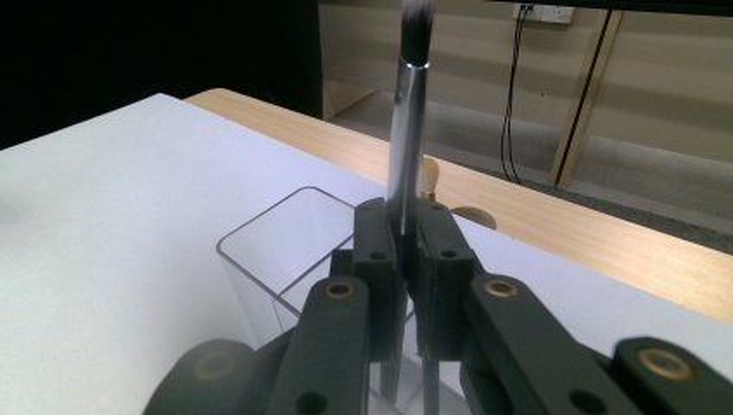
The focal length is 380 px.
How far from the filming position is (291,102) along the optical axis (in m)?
1.433

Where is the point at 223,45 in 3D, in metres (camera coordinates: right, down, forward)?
(-0.451, -0.512, 1.191)

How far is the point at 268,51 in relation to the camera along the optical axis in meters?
1.276

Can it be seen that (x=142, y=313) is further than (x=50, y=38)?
No

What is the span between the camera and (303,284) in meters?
0.165

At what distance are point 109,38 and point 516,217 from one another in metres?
1.103

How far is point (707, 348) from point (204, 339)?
309 millimetres

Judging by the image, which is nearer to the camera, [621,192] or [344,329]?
[344,329]

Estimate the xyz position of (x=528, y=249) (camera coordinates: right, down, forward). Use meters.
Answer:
(0.127, 0.034, 0.293)

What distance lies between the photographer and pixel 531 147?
1.493 m

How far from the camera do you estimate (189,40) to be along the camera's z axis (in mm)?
1113

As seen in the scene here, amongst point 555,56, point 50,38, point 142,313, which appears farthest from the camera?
point 555,56

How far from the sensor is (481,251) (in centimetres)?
29.3

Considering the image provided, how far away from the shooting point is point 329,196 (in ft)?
0.639

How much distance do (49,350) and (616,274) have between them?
0.413m

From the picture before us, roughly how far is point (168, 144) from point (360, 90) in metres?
1.813

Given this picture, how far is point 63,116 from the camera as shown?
0.960m

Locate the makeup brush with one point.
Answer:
[407, 130]
